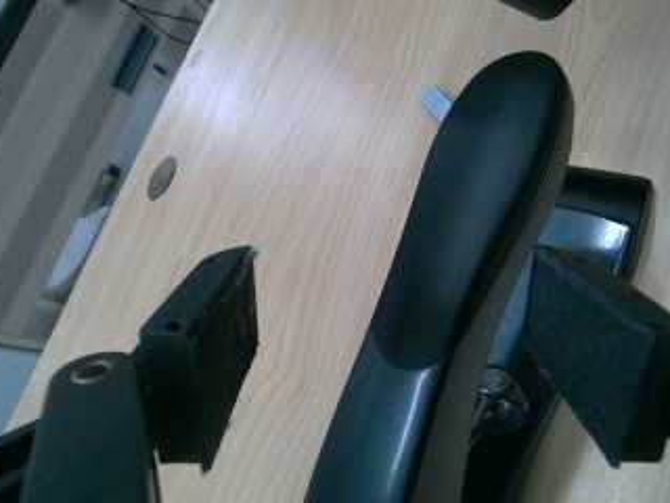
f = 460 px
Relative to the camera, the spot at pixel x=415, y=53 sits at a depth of 299 mm.
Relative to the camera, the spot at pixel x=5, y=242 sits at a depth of 1257 mm.
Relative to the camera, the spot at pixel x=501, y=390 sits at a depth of 179 mm.
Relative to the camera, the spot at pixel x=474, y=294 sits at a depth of 115 mm.
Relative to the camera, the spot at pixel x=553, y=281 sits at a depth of 89 mm.
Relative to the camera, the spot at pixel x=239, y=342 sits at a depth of 90 mm.
